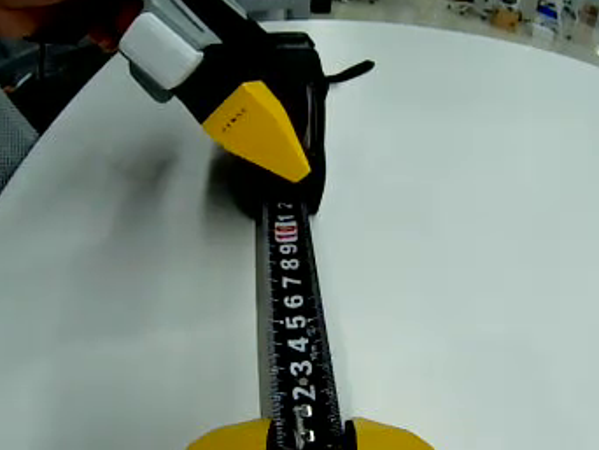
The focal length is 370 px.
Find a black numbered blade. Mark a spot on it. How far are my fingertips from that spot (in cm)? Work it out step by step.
Where the fingertips would meet: pixel (325, 408), depth ≈ 12.5 cm
Black numbered blade: pixel (305, 417), depth ≈ 11.2 cm
Forward = object depth − fingertip depth = 11.2 − 12.5 = -1.3 cm
Right of the fingertips ≈ -0.7 cm
Down from the fingertips ≈ -0.3 cm
Total distance = √(forward² + right² + down²) = √((-1.3)² + (-0.7)² + (-0.3)²) = 1.5 cm
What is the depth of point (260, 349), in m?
0.151
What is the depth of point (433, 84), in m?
0.339
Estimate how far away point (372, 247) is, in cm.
19.1
